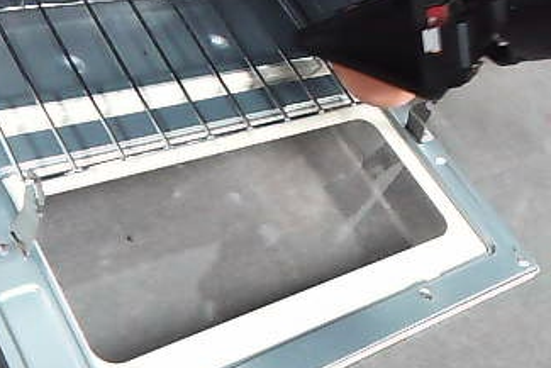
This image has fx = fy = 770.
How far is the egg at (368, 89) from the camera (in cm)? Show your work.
Actual size ≈ 4.3 cm
Edges: (337, 77), (405, 104)
Apparent size = √((405 - 337)² + (104 - 77)²) = 73 px
Distance = focal length × actual size / apparent size = 770 × 4.3 / 73 = 45.4 cm
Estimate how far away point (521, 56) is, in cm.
36.3
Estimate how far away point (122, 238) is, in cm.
40.3
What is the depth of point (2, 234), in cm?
33.2
